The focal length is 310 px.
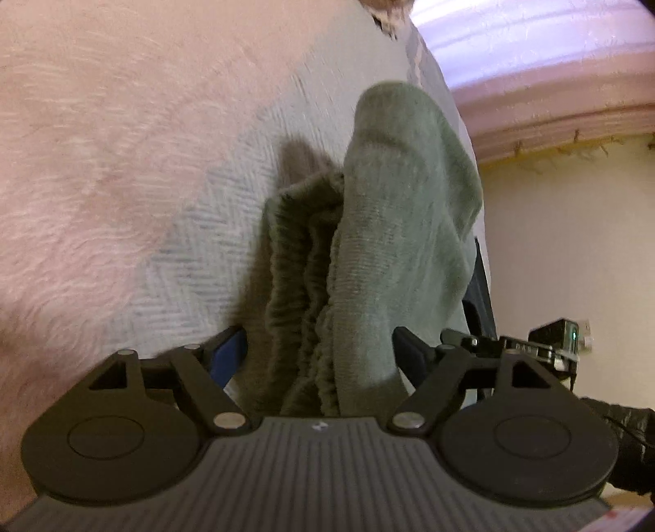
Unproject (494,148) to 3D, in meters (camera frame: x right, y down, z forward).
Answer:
(1.181, -0.792, 1.762)

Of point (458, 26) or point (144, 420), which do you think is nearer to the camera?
point (144, 420)

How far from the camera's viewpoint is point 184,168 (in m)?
0.12

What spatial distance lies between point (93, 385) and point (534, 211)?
2207mm

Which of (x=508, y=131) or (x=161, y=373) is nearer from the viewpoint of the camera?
(x=161, y=373)

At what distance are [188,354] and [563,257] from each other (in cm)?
195.6

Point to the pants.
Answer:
[369, 246]

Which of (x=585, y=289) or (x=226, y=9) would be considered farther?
(x=585, y=289)

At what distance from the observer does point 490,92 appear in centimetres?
144.2

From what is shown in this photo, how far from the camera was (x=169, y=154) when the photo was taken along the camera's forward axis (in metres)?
0.12

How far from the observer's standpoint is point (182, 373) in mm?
78

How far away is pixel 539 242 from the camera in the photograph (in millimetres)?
1536

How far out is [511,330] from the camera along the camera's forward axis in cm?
138.4

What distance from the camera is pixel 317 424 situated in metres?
0.06

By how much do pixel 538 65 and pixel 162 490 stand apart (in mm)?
2057

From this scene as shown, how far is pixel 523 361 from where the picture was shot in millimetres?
78

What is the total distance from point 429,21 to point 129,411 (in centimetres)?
190.2

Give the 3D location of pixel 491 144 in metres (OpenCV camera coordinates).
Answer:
(1.148, -0.814, 1.741)
